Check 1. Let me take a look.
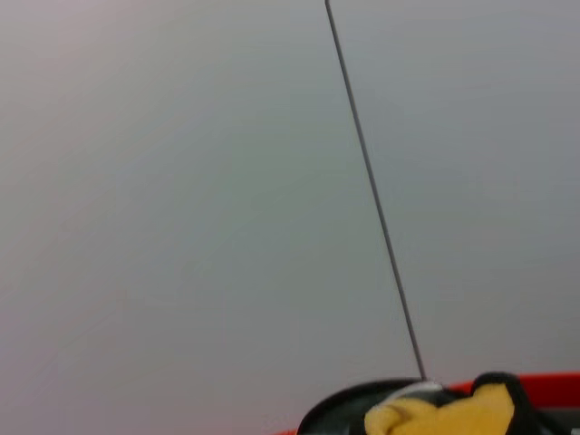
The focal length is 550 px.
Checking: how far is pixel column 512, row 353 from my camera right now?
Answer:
21.0 in
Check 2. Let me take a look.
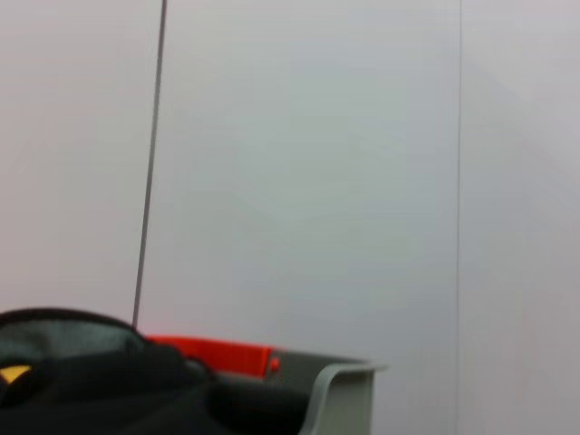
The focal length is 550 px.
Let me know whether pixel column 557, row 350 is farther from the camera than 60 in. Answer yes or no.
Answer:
no
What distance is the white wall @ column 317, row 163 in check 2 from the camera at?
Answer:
24.7 in
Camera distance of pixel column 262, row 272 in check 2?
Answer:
23.2 in
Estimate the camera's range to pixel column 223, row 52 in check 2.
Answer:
23.0 in
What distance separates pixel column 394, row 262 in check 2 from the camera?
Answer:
26.3 in
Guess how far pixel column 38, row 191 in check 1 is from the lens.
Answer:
19.3 in
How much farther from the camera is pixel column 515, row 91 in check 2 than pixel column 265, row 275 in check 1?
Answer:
10.0 in
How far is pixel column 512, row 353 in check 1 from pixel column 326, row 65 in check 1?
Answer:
13.2 in
